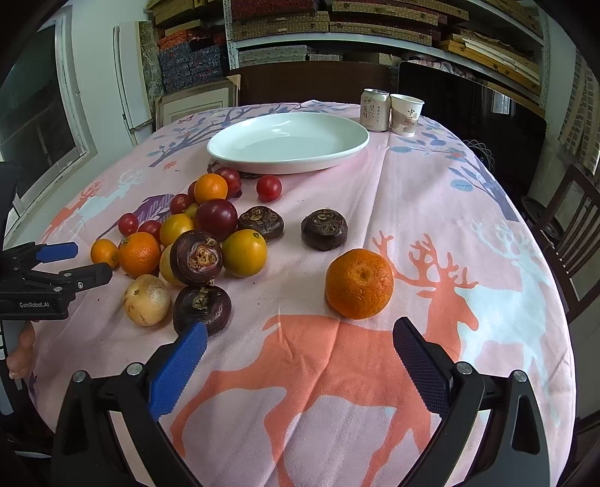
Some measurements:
Depth-wise, the orange at <359, 280> or the white plate at <300, 141>: which comes first?
orange
teleop here, will the orange at <359, 280> fit between the pads at 2 centimeters open?
No
